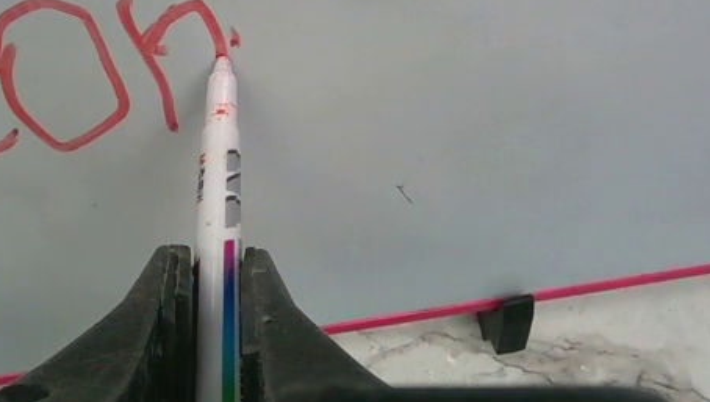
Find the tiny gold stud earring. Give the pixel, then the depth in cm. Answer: I can't find the tiny gold stud earring in this picture.
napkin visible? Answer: no
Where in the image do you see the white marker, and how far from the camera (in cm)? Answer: (218, 174), 15.3 centimetres
